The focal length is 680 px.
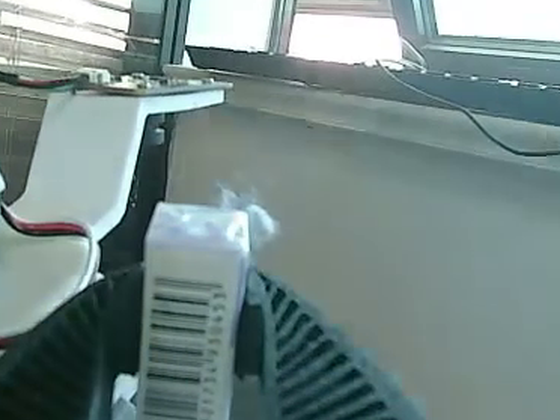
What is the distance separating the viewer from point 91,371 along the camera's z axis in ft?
0.320

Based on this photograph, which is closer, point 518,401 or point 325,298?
point 518,401

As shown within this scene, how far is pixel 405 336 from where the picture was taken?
576mm

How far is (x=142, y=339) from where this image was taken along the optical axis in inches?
4.55

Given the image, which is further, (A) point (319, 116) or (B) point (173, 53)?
(B) point (173, 53)

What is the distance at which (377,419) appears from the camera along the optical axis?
0.303 ft

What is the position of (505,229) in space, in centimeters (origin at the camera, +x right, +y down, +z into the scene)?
(16.4, 1.3, 51.5)

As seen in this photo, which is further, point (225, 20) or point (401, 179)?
point (225, 20)

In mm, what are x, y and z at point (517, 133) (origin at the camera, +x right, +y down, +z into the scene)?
(165, -54, 487)

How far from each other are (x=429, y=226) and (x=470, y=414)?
14.3cm

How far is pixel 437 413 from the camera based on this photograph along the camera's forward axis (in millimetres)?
556

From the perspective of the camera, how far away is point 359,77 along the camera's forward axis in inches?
22.18

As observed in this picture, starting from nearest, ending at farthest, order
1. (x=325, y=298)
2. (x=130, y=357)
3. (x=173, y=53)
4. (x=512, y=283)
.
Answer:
1. (x=130, y=357)
2. (x=512, y=283)
3. (x=325, y=298)
4. (x=173, y=53)

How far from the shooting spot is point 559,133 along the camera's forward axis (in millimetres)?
463

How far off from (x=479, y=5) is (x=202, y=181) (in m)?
0.403

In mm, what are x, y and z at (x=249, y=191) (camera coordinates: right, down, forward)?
(-32, -19, 697)

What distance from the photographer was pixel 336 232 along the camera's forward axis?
2.041 ft

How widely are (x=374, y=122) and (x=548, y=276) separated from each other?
0.177 meters

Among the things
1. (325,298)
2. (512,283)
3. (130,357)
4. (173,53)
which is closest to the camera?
(130,357)

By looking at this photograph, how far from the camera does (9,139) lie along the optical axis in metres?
0.718

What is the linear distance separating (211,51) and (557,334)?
41.8 cm

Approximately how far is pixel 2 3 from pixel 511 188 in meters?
0.536
